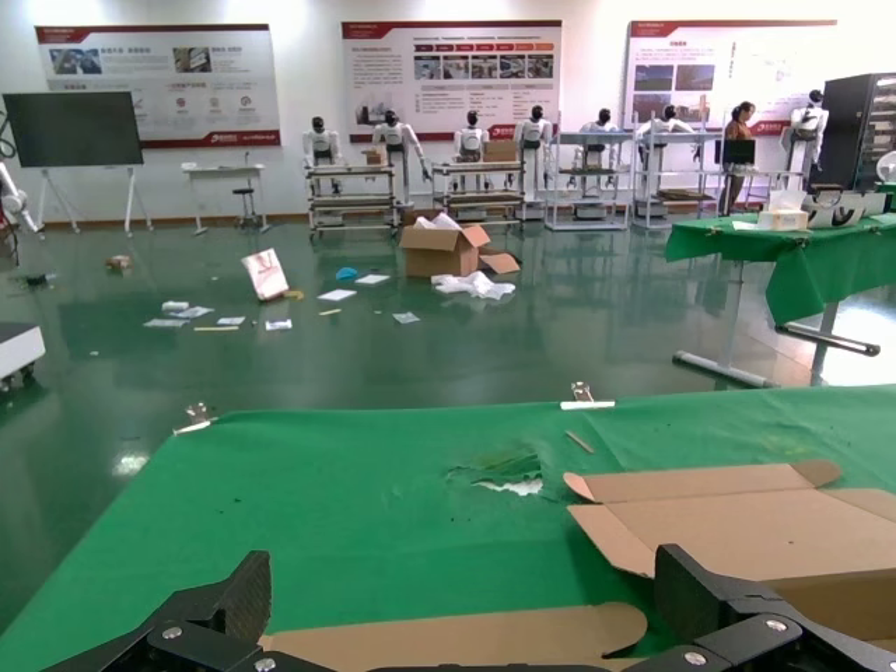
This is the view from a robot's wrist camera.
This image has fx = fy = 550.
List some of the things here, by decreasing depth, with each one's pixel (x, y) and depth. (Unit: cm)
- black stool: [248, 219], 732.3 cm
- metal rack: [598, 212], 730.9 cm
- black server cabinet: [861, 125], 730.0 cm
- white humanoid robot: [802, 140], 729.1 cm
- metal rack: [648, 203], 715.1 cm
- metal rack: [461, 189], 714.4 cm
- white humanoid robot: [590, 156], 711.9 cm
- white humanoid robot: [469, 142], 711.4 cm
- white humanoid robot: [396, 136], 707.3 cm
- white humanoid robot: [532, 136], 705.6 cm
- white humanoid robot: [321, 146], 702.9 cm
- white humanoid robot: [668, 122], 701.0 cm
- metal rack: [388, 203], 687.9 cm
- black display screen: [49, 129], 640.1 cm
- flattened cardboard box: [427, 252], 451.2 cm
- white paper bag: [269, 282], 402.9 cm
- open cardboard box: [830, 553], 42.2 cm
- flattened cardboard box: [580, 634], 39.5 cm

